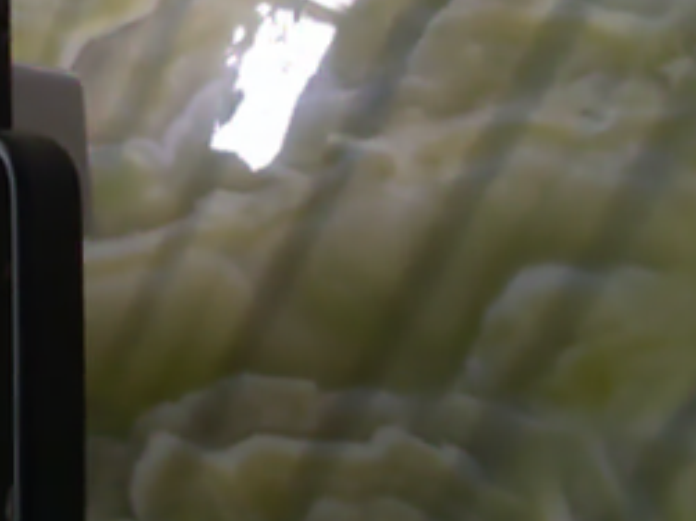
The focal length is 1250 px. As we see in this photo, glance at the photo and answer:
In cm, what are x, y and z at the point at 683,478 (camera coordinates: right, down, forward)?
(8.4, 5.5, 33.8)

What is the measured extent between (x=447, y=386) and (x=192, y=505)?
9.7 cm

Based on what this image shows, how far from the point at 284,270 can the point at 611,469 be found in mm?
110

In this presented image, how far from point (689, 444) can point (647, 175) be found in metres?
0.069

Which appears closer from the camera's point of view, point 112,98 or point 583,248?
point 583,248

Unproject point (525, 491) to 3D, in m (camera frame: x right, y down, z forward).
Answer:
(0.047, 0.063, 0.356)

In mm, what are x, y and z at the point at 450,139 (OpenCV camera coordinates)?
(29, -34, 365)

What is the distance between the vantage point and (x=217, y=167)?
39.9 centimetres

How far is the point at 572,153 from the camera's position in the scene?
35.0 centimetres

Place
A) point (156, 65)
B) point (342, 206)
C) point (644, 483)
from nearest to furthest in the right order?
point (644, 483)
point (342, 206)
point (156, 65)

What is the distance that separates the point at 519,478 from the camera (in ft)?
1.170

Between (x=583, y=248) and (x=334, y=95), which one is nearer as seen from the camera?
(x=583, y=248)

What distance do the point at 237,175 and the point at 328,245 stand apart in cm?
3.9

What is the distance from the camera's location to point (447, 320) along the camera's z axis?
36.5 centimetres

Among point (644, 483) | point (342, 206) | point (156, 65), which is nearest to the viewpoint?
point (644, 483)

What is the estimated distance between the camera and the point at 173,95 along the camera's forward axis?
40.7cm

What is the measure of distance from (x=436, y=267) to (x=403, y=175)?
0.028 meters

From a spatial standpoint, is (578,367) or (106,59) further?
(106,59)

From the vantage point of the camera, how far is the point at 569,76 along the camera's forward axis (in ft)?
1.145

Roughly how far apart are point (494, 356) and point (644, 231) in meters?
0.053

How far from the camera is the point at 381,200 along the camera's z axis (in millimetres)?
374

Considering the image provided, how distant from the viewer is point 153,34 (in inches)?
16.14

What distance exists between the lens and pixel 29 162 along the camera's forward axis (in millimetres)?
213
